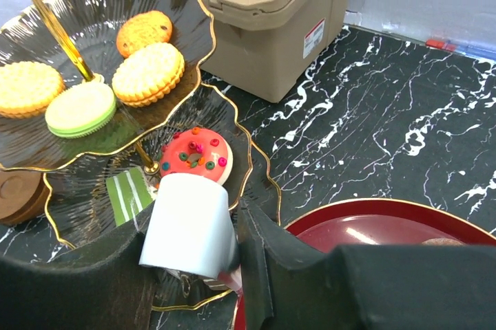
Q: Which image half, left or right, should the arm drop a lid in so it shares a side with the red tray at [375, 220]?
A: right
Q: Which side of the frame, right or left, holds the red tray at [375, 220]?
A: right
